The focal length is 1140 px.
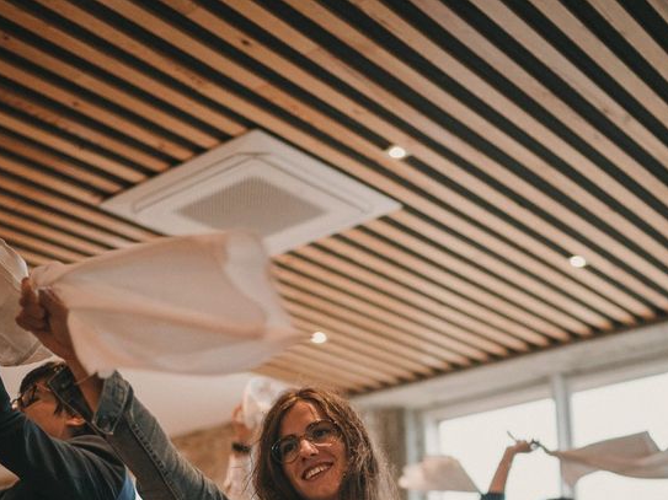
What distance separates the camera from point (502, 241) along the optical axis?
5648mm

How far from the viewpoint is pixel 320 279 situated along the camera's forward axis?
605 centimetres

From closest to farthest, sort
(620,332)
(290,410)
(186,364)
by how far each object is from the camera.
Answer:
(186,364) < (290,410) < (620,332)

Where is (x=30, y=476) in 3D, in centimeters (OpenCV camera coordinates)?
(-49, 37, 185)

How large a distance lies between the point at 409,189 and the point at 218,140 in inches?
38.6

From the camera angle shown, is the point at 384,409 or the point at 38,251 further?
the point at 384,409

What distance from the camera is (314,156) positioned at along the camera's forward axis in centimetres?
471

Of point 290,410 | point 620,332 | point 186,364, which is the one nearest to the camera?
point 186,364

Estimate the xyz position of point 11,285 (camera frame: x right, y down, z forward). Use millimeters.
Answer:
(-578, 64, 2050)

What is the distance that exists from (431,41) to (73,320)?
255cm

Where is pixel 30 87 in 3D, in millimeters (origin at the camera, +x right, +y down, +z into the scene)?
(-1095, -585, 4123)

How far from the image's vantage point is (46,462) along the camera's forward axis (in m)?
1.87

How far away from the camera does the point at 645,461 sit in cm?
443

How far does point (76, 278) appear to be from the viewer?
5.28 feet

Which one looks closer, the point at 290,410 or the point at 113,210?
the point at 290,410

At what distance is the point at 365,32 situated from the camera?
12.6 feet

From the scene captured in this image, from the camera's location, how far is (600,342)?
6.99m

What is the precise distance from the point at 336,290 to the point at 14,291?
4.22 m

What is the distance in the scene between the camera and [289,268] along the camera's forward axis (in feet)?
19.4

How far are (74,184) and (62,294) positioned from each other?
3.38 metres

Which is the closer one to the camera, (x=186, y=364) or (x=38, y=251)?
(x=186, y=364)

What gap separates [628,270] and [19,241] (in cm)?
313

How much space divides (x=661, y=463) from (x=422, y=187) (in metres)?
1.55
